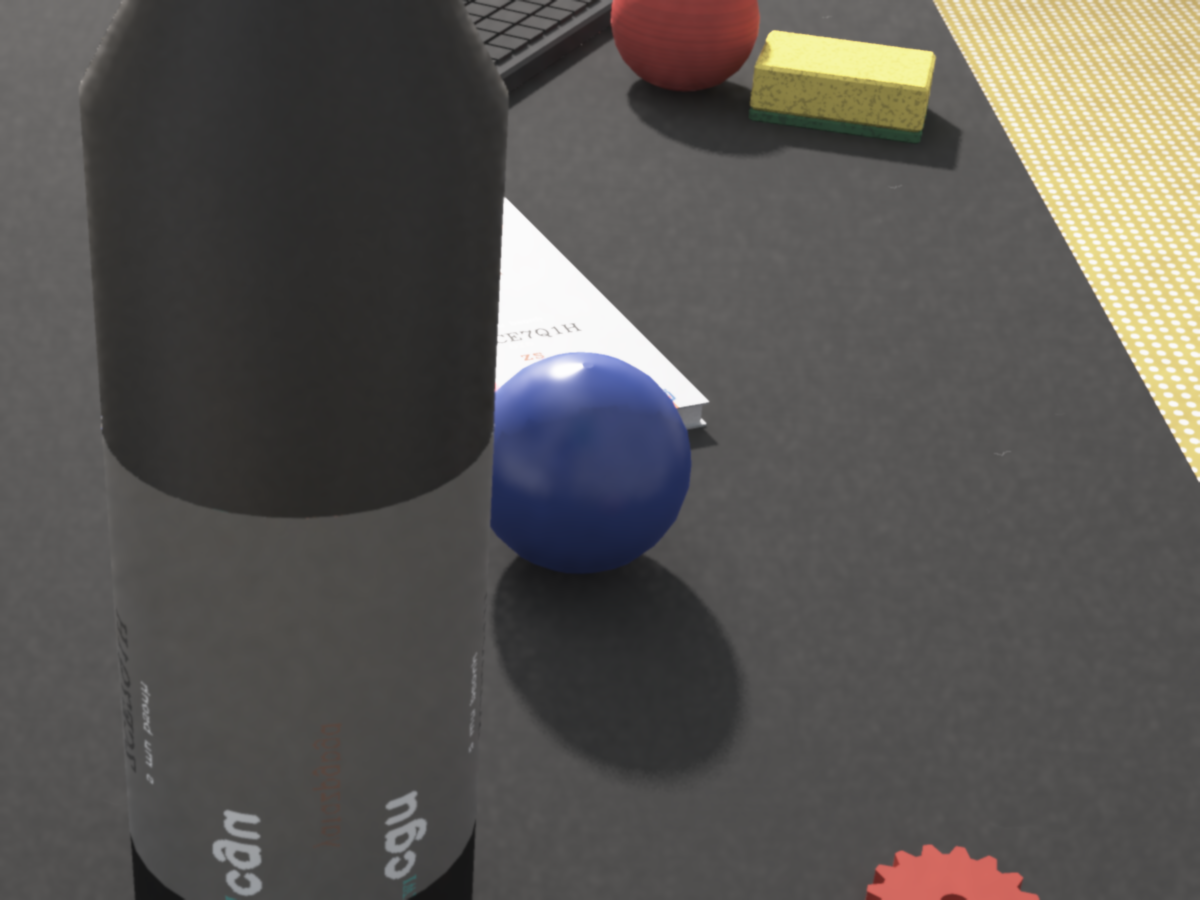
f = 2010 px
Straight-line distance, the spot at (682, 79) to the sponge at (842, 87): 8.5 cm.
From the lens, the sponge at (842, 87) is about 103.6 cm away.
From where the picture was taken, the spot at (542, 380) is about 65.2 cm away.
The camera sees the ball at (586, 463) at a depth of 63.7 cm.
